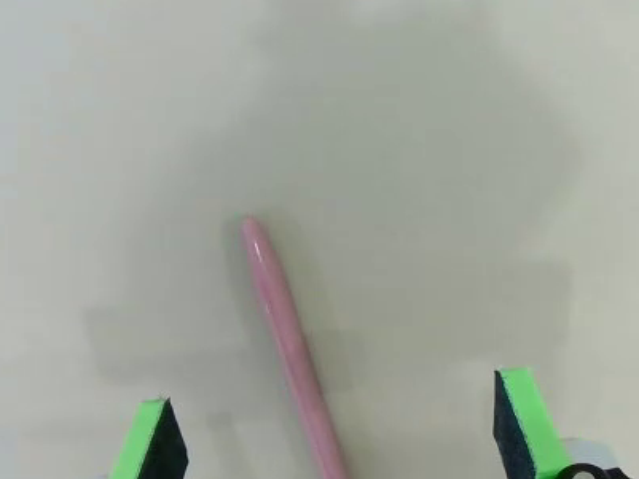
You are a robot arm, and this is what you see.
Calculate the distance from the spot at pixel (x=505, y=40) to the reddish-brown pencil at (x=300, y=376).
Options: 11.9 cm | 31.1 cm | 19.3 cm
11.9 cm
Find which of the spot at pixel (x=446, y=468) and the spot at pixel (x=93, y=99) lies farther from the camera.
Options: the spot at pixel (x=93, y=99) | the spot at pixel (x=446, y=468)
the spot at pixel (x=446, y=468)
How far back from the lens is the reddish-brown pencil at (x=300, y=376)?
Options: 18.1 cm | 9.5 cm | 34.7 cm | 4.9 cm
18.1 cm
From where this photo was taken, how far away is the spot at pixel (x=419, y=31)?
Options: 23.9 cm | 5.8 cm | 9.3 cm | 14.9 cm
14.9 cm
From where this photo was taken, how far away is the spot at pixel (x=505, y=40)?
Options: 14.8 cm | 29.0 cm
14.8 cm
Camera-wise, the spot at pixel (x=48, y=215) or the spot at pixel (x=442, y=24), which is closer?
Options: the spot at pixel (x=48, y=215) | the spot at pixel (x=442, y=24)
the spot at pixel (x=442, y=24)
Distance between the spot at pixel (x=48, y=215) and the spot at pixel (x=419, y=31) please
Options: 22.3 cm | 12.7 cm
12.7 cm
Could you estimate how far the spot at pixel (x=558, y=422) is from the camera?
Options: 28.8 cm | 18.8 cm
18.8 cm
